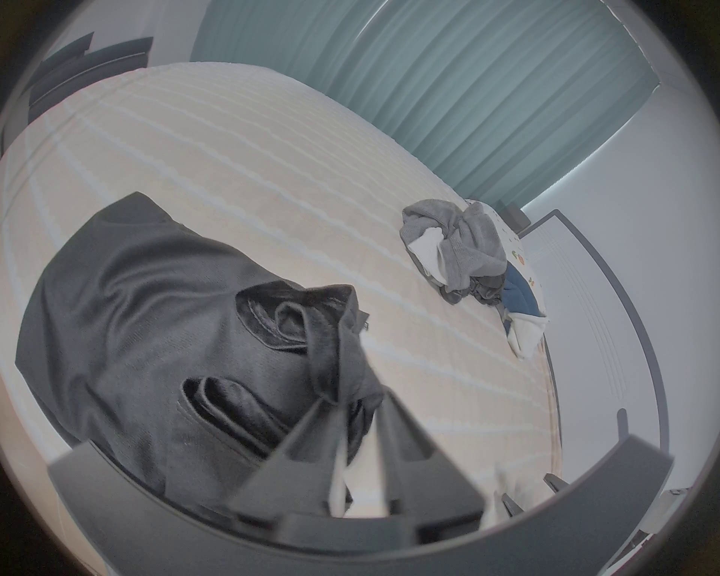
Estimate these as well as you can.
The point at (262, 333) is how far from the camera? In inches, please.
5 in

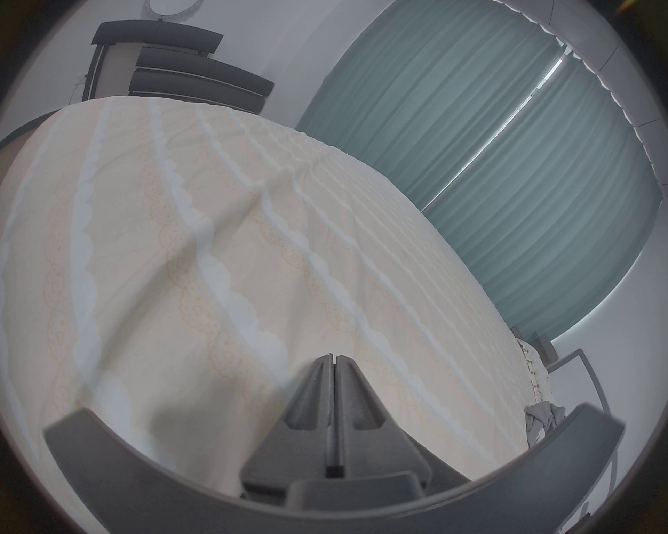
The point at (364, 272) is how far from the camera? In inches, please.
7 in

